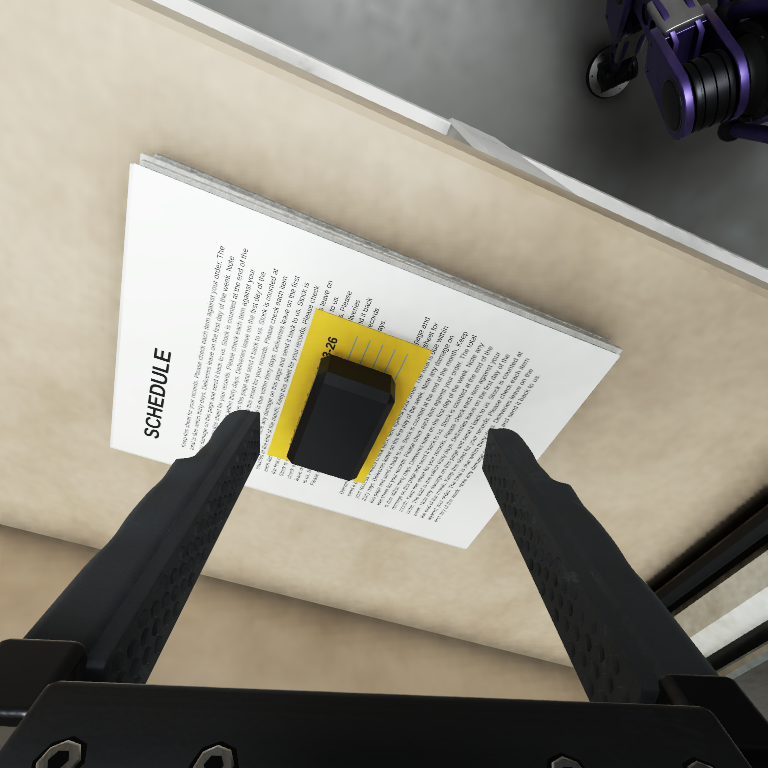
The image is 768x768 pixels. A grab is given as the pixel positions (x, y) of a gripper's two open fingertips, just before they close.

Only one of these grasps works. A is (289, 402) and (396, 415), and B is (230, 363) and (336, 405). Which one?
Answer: A

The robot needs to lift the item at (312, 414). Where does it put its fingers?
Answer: [[290, 391], [392, 425]]

